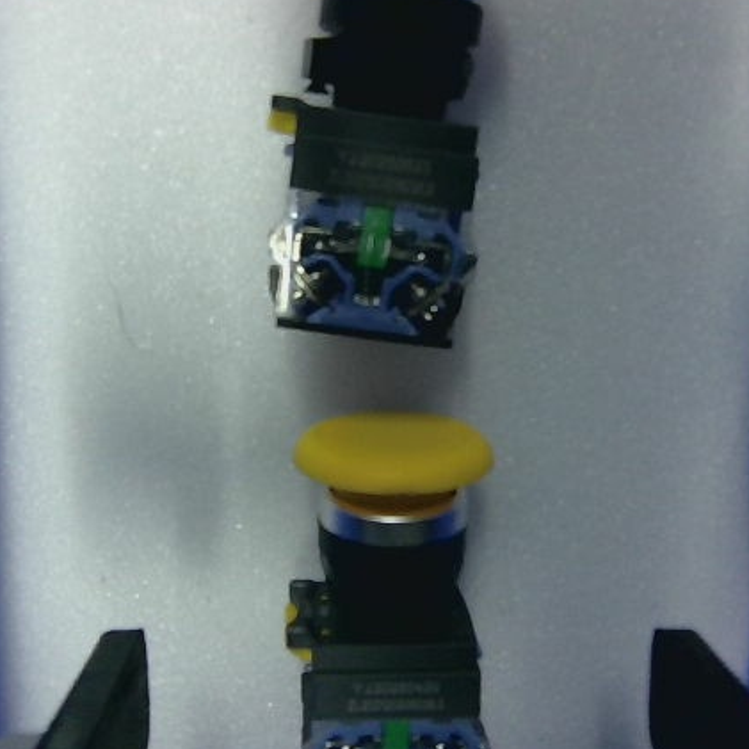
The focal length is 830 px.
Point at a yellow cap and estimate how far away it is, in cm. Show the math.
Location: (370, 452)
Edges: (296, 453), (491, 453)
Span in pixels = 491 - 296 = 195 px
Physical span ~ 4.1 cm
Depth = focal length * physical span / span in pixels = 830 * 4.1 / 195 = 17.5 cm
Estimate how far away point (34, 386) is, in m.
0.19
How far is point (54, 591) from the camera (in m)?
0.20
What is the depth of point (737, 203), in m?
0.18
